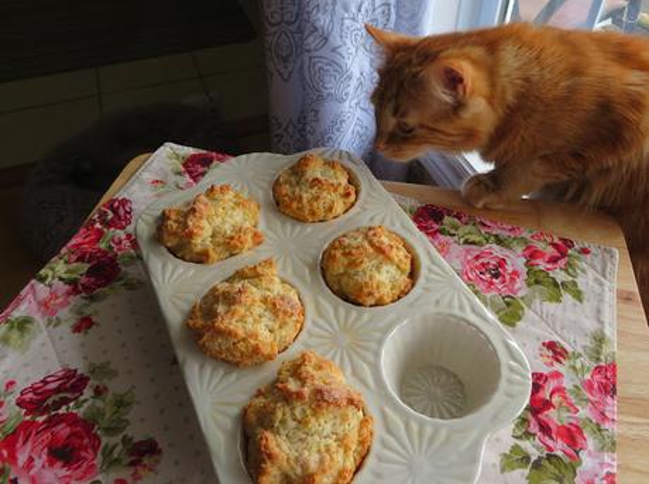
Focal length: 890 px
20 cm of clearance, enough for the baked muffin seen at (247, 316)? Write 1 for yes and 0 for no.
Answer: 1
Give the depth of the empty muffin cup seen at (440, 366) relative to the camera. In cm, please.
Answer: around 59.3 cm
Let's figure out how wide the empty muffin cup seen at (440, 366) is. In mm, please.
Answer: around 78 mm
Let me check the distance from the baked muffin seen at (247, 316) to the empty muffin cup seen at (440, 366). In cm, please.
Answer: around 13.7 cm
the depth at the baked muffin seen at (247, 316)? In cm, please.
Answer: around 55.0 cm
